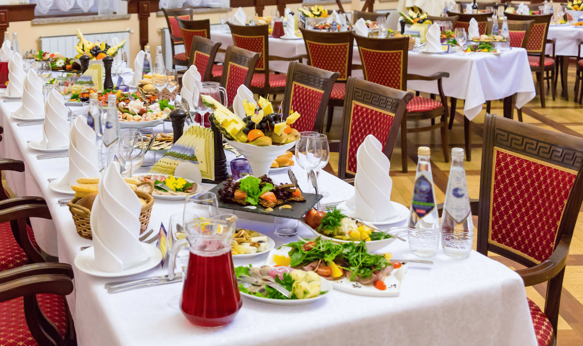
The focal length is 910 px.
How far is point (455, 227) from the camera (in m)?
1.985
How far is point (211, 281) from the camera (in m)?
1.660
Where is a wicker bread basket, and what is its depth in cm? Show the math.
Position in the image: (86, 213)
Edges: (73, 220), (153, 203)
Apparent size = √((153 − 73)² + (220 − 203)²) = 82 px
Real size ≈ 18.8 cm
Depth = focal length × real size ÷ apparent size = 910 × 18.8 ÷ 82 = 208.6 cm
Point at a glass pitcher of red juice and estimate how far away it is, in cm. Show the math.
Position in the image: (208, 272)
Edges: (207, 218), (210, 325)
Apparent size = √((210 − 207)² + (325 − 218)²) = 107 px
Real size ≈ 19.8 cm
Depth = focal length × real size ÷ apparent size = 910 × 19.8 ÷ 107 = 168.4 cm
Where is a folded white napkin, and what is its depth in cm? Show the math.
Position in the image: (116, 223)
Edges: (112, 163), (119, 271)
Apparent size = √((119 − 112)² + (271 − 163)²) = 108 px
Real size ≈ 22.9 cm
Depth = focal length × real size ÷ apparent size = 910 × 22.9 ÷ 108 = 193.0 cm
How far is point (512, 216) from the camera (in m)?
2.496
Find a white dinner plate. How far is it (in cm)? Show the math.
Position in the image: (92, 268)
Edges: (76, 265), (161, 259)
Apparent size = √((161 − 76)² + (265 − 259)²) = 85 px
Real size ≈ 18.2 cm
Depth = focal length × real size ÷ apparent size = 910 × 18.2 ÷ 85 = 194.8 cm
